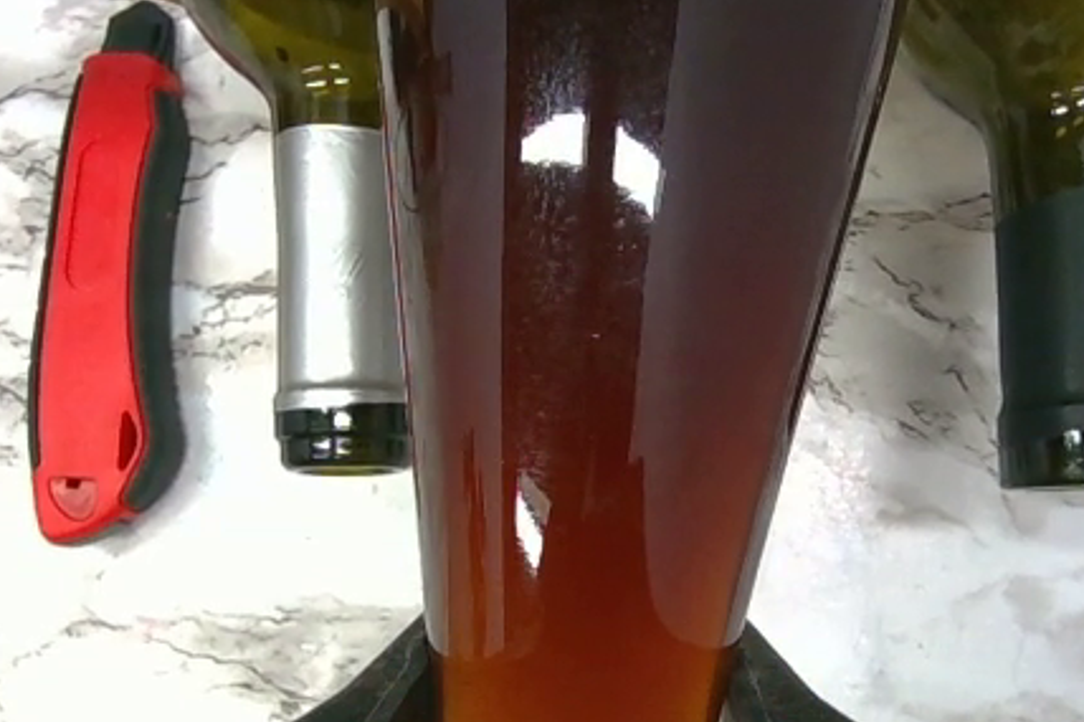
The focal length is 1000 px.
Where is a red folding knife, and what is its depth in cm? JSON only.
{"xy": [102, 269], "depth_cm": 27.7}
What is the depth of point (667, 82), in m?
0.10
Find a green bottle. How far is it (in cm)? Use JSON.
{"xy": [310, 67], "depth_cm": 19.8}
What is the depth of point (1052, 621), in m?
0.27
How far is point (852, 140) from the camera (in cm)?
10.9
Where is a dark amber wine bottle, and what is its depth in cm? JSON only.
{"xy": [604, 269], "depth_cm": 10.1}
